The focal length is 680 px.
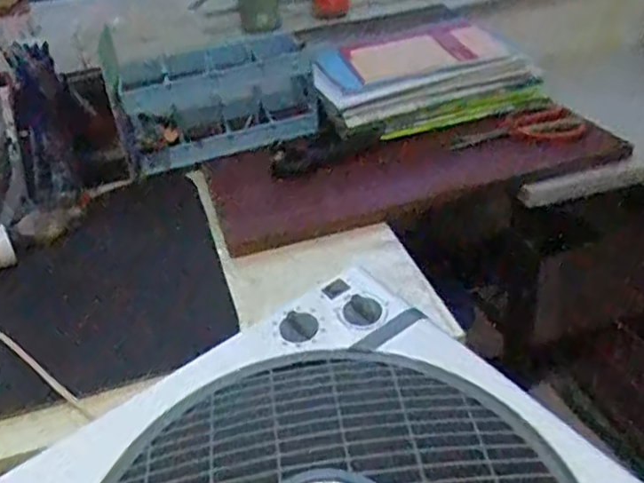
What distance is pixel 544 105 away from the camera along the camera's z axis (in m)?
0.975

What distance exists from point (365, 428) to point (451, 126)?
1.920ft

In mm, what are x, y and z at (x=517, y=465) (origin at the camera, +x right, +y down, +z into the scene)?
(128, 147, 445)

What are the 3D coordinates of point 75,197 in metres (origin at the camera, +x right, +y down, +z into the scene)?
(-0.332, -0.059, 0.910)

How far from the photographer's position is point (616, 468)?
1.477 ft

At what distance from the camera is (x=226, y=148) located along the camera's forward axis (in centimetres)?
100.3

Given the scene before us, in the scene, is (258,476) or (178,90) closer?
(258,476)

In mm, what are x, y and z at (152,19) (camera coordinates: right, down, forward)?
(-264, -345, 1053)

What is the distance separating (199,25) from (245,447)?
0.833 metres

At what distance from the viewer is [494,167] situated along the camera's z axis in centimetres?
96.5

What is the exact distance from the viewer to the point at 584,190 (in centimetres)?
79.6

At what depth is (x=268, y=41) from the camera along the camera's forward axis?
3.207ft

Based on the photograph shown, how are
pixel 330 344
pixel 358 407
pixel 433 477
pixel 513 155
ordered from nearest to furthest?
pixel 433 477, pixel 358 407, pixel 330 344, pixel 513 155

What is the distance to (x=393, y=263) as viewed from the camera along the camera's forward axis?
2.346 ft

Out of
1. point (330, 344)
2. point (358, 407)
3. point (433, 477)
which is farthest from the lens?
point (330, 344)

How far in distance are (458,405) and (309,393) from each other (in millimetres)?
108

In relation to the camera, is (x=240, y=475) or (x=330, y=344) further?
(x=330, y=344)

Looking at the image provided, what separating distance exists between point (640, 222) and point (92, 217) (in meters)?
0.698

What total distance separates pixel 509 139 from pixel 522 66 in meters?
0.171

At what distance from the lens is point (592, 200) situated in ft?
2.638

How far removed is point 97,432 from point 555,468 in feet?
1.114

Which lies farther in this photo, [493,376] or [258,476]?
[493,376]

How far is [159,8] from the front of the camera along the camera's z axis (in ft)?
3.538
